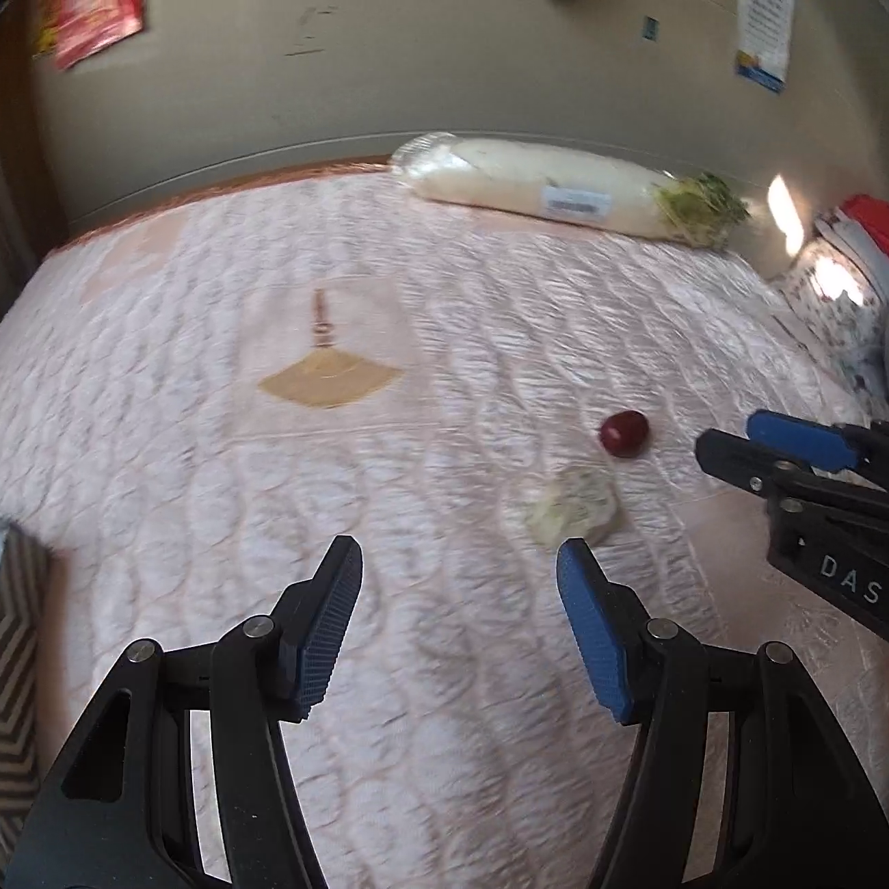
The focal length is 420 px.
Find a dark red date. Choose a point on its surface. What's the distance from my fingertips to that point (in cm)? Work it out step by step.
Where the fingertips would meet: pixel (456, 556), depth ≈ 13.1 cm
Dark red date: pixel (626, 433), depth ≈ 18.4 cm
Ahead = object depth - fingertip depth = 18.4 - 13.1 = 5.3 cm
Right of the fingertips ≈ 7.8 cm
Down from the fingertips ≈ -4.1 cm
Straight-line distance = √(ahead² + right² + down²) = √(5.3² + 7.8² + (-4.1)²) = 10.3 cm
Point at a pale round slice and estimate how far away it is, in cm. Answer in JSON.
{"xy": [571, 507], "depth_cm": 17.6}
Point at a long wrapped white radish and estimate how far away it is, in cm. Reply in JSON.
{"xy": [566, 189], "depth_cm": 29.0}
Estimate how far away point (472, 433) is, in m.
0.20
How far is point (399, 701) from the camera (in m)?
0.13
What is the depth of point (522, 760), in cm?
11.7
